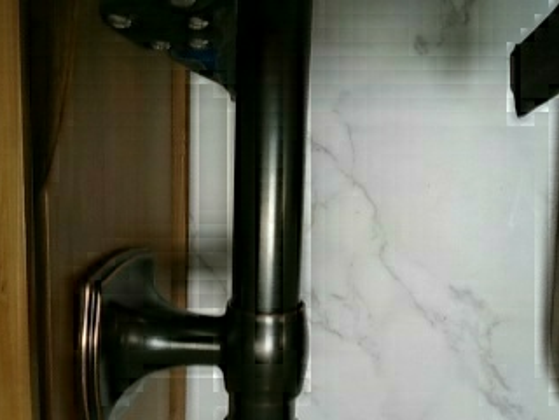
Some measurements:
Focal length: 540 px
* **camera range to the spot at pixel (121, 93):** 7 in.
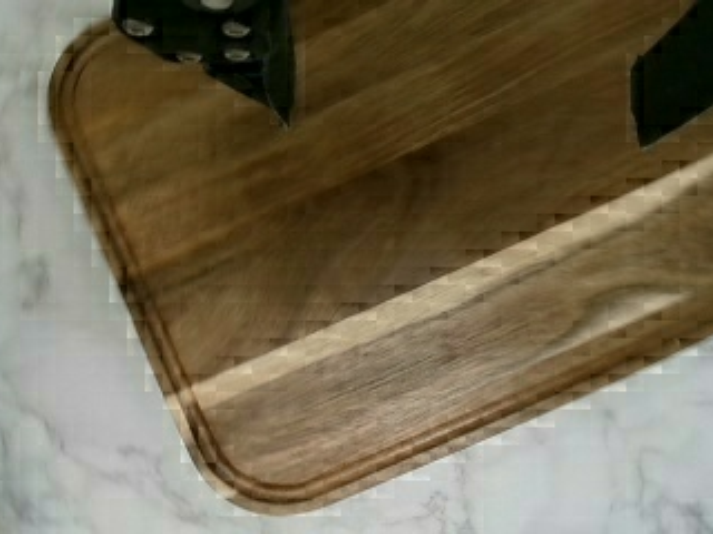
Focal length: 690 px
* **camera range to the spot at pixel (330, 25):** 16 in.
